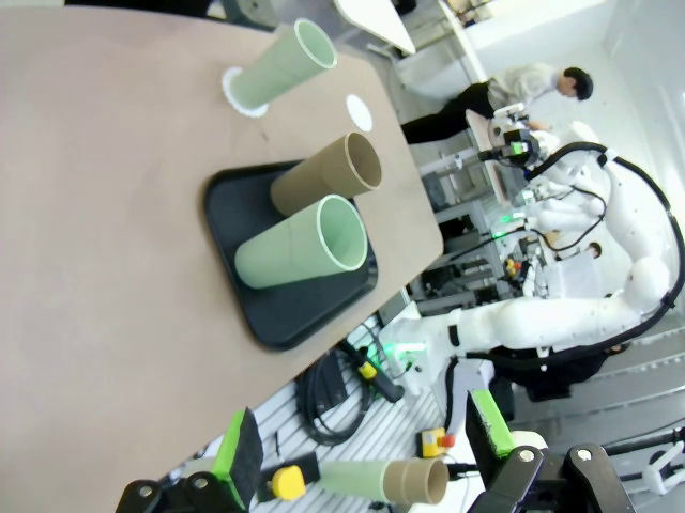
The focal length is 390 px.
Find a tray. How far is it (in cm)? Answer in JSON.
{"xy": [284, 314], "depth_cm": 54.9}
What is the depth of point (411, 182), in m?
1.017
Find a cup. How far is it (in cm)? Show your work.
Position in the image: (307, 257)
Endpoints: (284, 220), (316, 276)
Span in pixels = √((316 - 284)² + (276 - 220)²) = 64 px
Physical span ≈ 7.2 cm
Distance from the camera = focal length · physical span / span in pixels = 390 · 7.2 / 64 = 43.9 cm
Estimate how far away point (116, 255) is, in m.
0.371
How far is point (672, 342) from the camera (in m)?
2.773
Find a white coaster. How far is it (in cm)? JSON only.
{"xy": [253, 112], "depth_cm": 59.7}
